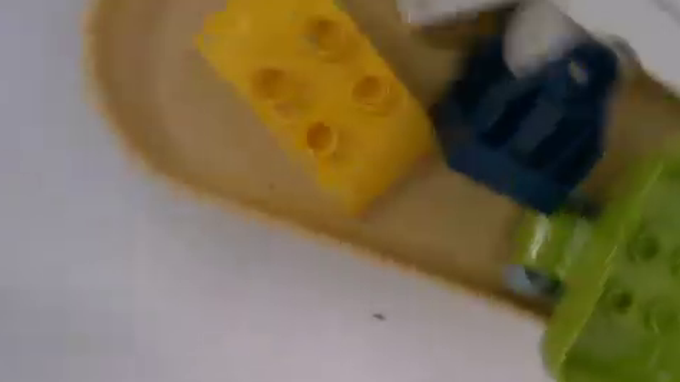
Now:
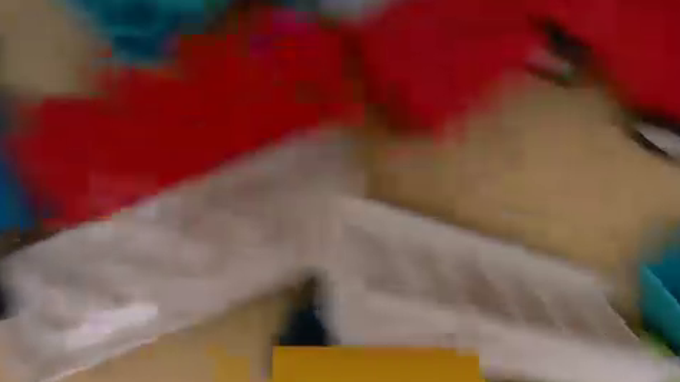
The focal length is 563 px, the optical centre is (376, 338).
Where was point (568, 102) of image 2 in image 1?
out of view
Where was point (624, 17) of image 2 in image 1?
out of view
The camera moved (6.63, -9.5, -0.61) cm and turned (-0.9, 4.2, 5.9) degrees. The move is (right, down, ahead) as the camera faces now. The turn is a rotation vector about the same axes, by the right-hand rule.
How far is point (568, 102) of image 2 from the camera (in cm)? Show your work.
In image 1: out of view, so can't triangulate
Estimated depth ≈ 16.0 cm
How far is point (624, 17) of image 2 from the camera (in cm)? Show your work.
In image 1: out of view, so can't triangulate
Estimated depth ≈ 12.9 cm
